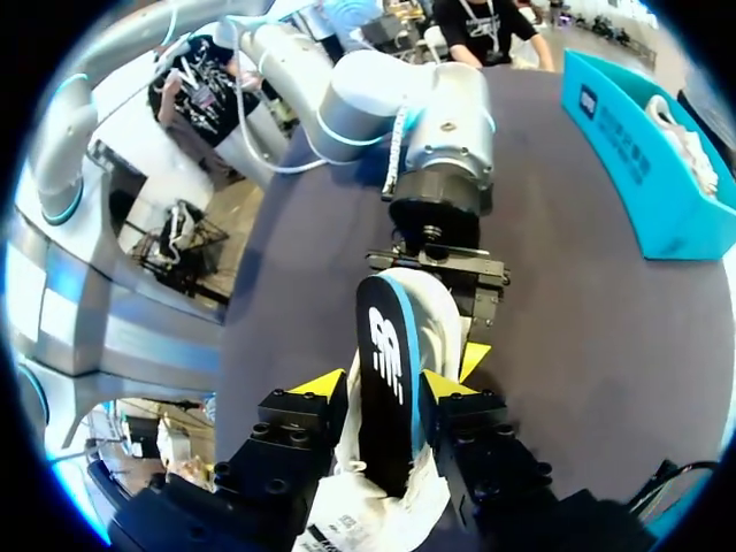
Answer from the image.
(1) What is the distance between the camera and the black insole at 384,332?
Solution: approx. 13.7 cm
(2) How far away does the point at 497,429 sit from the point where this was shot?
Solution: approx. 6.8 cm
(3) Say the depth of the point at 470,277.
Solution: approx. 19.7 cm
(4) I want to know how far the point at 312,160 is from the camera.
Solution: approx. 43.5 cm
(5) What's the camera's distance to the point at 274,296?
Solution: approx. 33.5 cm
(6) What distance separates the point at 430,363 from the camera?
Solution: approx. 13.8 cm
